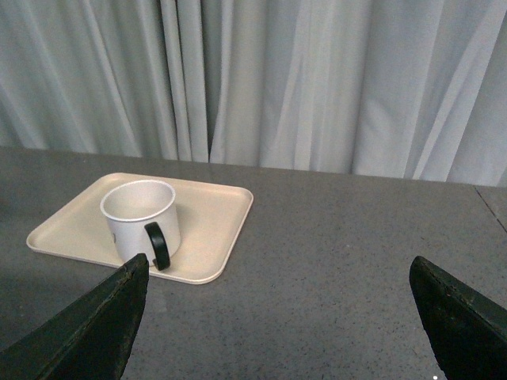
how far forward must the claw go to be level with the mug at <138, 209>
Approximately 31.2 cm.
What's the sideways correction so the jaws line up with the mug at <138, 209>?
Left: 17.9 cm.
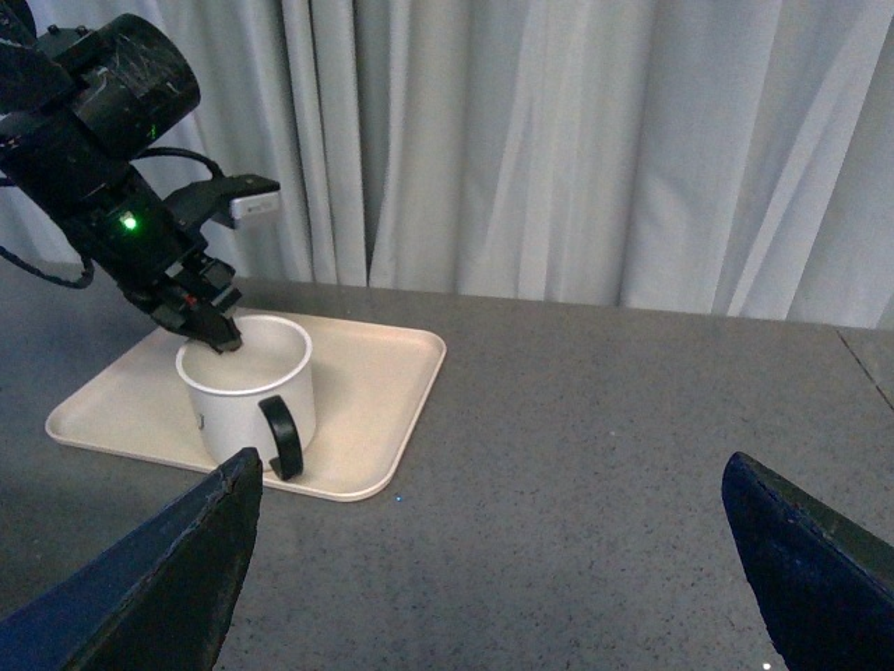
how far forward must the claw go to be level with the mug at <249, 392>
Approximately 23.2 cm.
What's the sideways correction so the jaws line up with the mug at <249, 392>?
Left: 14.3 cm.
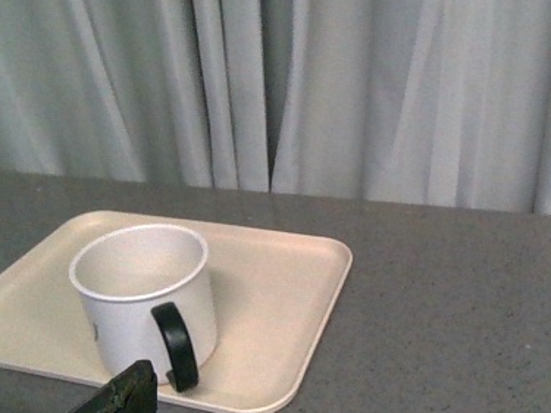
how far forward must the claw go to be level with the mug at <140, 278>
Approximately 31.3 cm.
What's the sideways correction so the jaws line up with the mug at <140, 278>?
Left: 17.6 cm.
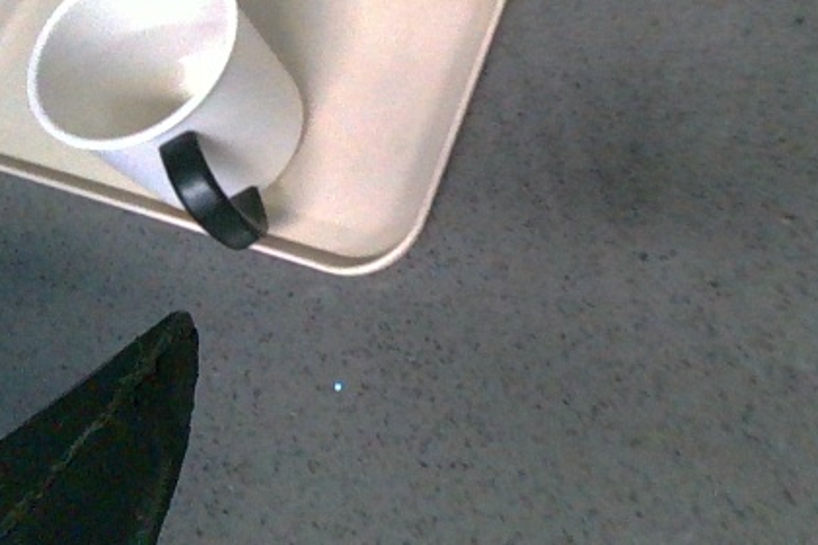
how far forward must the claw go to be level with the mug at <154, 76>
Approximately 27.7 cm.
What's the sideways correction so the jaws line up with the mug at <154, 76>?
Left: 15.8 cm.
